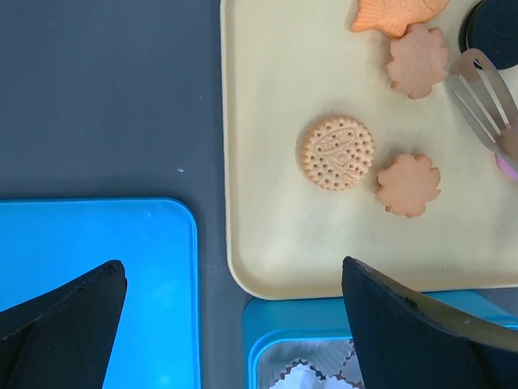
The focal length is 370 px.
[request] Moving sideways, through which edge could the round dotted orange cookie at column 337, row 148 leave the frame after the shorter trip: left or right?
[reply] right
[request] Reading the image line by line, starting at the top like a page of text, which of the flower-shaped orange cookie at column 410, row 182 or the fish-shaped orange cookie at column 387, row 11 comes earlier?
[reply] the fish-shaped orange cookie
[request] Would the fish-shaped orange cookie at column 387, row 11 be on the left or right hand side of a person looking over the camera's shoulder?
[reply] right
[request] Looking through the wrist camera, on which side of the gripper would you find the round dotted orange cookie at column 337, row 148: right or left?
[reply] right
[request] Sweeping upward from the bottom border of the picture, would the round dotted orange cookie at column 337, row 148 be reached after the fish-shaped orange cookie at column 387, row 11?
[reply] no
